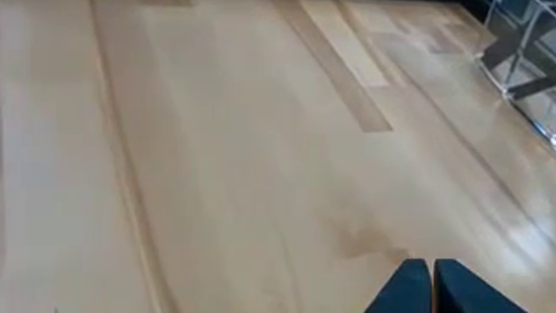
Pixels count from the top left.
Q1. What distance separates the spot at pixel [479, 105] from the camera? Report lengths in cm.
A1. Approximately 41 centimetres.

Q2. how much behind the spot at pixel [418, 294] is the spot at pixel [373, 168]
Report lengths in cm.
A2. That's about 25 centimetres.

Q3. How far away does the spot at pixel [60, 137] sit from the point where this was shot? Report lengths in cm.
A3. It's about 32 centimetres away.

Q4. Looking at this photo, what's the depth of the spot at pixel [21, 30]? Report lengths in cm.
A4. Depth: 39 centimetres.

Q5. Between the spot at pixel [97, 67] and the spot at pixel [418, 294], what's the distance? Report lengths in cm.
A5. Around 33 centimetres, point to point.

Q6. Please tell me the depth of the spot at pixel [263, 159] as seen from the camera. Report lengths in cm.
A6. It's roughly 33 centimetres from the lens.

Q7. distance from camera to the spot at pixel [97, 67]? Report lengths in cm.
A7. Roughly 37 centimetres.

